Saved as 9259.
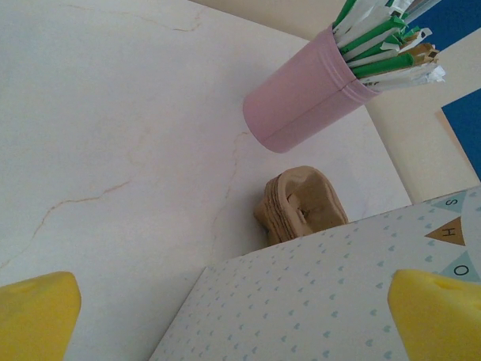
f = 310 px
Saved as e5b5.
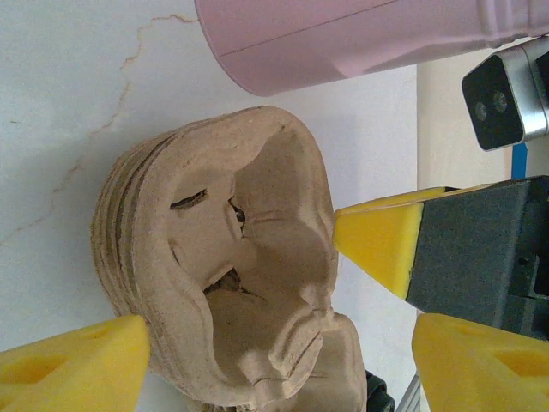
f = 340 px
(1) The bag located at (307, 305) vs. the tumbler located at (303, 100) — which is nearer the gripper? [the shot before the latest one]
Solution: The bag.
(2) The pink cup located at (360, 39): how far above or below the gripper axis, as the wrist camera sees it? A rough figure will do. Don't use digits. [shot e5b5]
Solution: Up seven centimetres.
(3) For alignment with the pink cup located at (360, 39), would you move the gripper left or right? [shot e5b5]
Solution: Right.
